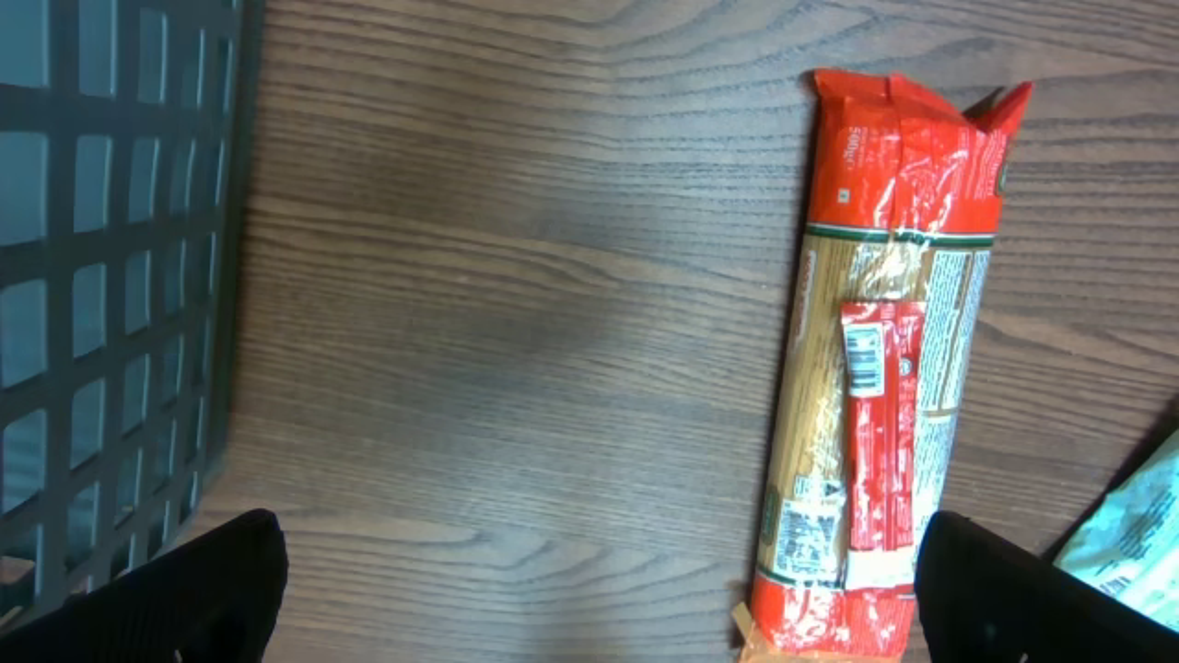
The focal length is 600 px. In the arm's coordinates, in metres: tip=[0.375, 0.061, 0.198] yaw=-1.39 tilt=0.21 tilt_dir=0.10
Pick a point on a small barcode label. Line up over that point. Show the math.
Small barcode label: at (861, 334)
Spot straight below the gripper: (584, 299)
Error right in the image ≈ 0.119 m
Error up in the image ≈ -0.006 m
Image right, in the arm's axes = (cos(yaw), sin(yaw)) = (cos(-1.39), sin(-1.39)) = (0.180, -0.984)
Image up, in the arm's axes = (-sin(yaw), cos(yaw)) = (0.984, 0.180)
Move = error right · image right + error up · image up = 0.119 · (0.180, -0.984) + (-0.006) · (0.984, 0.180) = (0.016, -0.118) m
New position = tip + move = (0.375, 0.061) + (0.016, -0.118) = (0.391, -0.057) m
Length of the move = √(0.016² + (-0.118)²) = 0.119 m
Lined up to begin with (within 0.02 m)? 0.119 ≥ 0.02, so no
